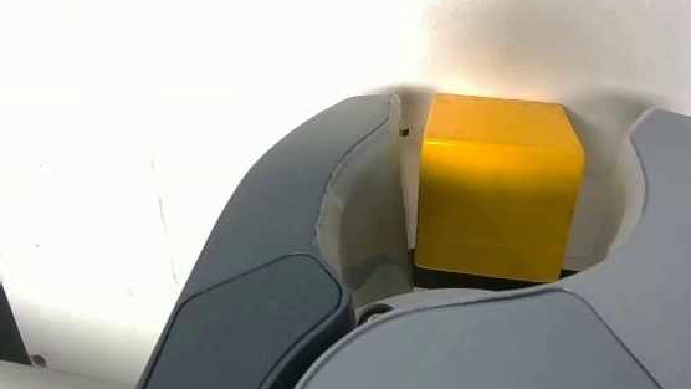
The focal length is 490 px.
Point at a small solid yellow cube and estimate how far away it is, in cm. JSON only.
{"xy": [498, 187], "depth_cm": 11.8}
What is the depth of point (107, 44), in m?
0.169
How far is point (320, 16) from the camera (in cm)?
15.4
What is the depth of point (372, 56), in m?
0.156
